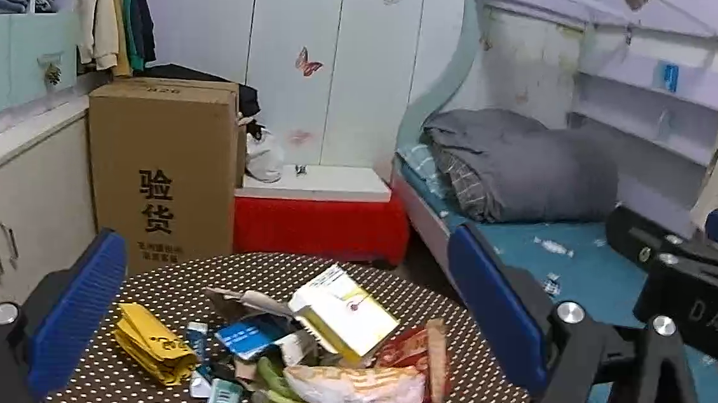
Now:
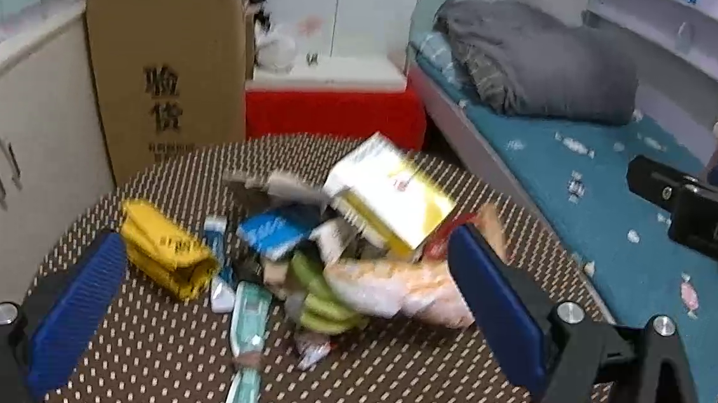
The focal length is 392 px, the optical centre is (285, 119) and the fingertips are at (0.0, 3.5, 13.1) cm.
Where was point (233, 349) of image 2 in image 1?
out of view
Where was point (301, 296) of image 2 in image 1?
[265, 390]
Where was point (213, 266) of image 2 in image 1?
[194, 361]
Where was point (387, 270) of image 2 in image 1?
[336, 373]
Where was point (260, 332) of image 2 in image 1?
out of view
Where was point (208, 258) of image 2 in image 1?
[190, 354]
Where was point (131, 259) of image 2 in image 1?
[123, 348]
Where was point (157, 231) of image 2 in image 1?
[147, 329]
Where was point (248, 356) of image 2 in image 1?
out of view
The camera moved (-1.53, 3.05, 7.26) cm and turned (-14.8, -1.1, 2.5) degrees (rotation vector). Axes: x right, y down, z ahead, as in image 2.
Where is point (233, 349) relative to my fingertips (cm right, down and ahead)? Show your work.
In image 1: out of view, so can't triangulate
Estimated depth ≈ 26.5 cm
Right of the camera ≈ -4.0 cm
Down from the camera ≈ 17.9 cm
From the fingertips = (right, down, depth) − fingertips = (-4.0, 17.9, 26.5) − (0.0, 3.5, 13.1) = (-4.0, 14.4, 13.4) cm
If I closed now, would that point be between the fingertips? no
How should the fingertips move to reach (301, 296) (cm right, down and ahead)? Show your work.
In image 1: (265, 390)
Lens distortion: too large to triangulate
Estimated depth ≈ 28.9 cm
Right of the camera ≈ 1.3 cm
Down from the camera ≈ 14.1 cm
From the fingertips = (right, down, depth) − fingertips = (1.3, 14.1, 28.9) − (0.0, 3.5, 13.1) = (1.3, 10.6, 15.8) cm
If I closed now, would that point be between the fingertips? no
